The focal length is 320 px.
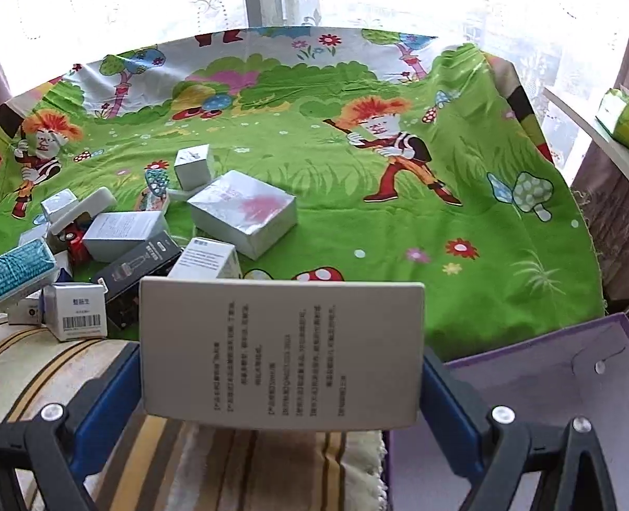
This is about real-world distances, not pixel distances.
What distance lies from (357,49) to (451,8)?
0.830ft

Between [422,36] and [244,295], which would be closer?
[244,295]

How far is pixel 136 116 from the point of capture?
51.3 cm

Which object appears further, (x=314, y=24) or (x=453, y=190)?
(x=314, y=24)

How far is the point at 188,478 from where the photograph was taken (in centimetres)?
10.0

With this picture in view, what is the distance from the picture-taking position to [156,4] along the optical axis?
48.1 centimetres

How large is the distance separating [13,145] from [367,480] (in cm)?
67.0

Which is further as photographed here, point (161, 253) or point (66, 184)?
point (66, 184)

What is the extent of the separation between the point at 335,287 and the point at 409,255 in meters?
0.21

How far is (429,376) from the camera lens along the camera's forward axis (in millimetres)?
94

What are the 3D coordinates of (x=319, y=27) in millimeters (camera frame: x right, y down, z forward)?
(24, -476, 552)

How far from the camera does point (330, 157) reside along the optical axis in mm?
409

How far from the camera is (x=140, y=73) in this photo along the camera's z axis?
1.727ft

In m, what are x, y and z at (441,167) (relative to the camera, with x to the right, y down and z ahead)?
(0.171, -0.114, 0.393)

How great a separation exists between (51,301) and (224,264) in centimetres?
14.0

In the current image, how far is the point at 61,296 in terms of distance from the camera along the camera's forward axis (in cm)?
17.0

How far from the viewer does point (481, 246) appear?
0.30 meters
